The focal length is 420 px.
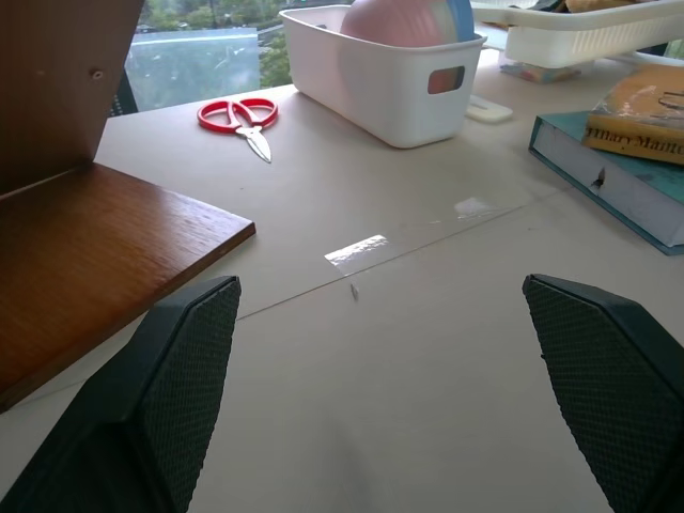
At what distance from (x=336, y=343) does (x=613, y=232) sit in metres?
0.205

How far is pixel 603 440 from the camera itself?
7.3 centimetres

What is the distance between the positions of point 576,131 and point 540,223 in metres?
0.108

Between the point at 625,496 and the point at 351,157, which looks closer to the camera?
the point at 625,496

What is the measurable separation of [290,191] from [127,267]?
0.431 ft

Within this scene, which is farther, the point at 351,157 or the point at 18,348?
the point at 351,157

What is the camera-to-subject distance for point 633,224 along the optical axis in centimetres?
27.9

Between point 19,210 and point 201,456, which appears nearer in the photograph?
point 201,456

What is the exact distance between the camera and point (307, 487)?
5.64 inches

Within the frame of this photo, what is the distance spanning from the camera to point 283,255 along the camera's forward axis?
0.254 m

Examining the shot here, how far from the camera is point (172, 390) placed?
0.065 meters

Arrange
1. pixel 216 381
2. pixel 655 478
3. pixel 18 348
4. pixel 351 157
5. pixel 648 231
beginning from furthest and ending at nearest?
pixel 351 157
pixel 648 231
pixel 18 348
pixel 216 381
pixel 655 478

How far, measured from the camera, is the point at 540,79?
1.767 ft

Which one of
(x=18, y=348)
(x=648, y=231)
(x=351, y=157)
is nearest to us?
(x=18, y=348)

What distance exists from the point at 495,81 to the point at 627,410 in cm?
57.2

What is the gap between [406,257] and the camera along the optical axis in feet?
0.832

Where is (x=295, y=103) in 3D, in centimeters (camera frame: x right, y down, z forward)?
(-5.6, -18.4, 49.7)

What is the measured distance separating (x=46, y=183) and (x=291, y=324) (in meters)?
0.238

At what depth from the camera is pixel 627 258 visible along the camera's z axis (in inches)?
9.94

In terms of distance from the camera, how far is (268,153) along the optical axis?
37.4 centimetres

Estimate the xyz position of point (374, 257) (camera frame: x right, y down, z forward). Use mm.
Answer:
(19, -1, 253)

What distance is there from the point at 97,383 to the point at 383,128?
1.179ft

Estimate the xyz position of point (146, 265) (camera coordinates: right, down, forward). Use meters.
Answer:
(-0.108, 0.004, 0.231)
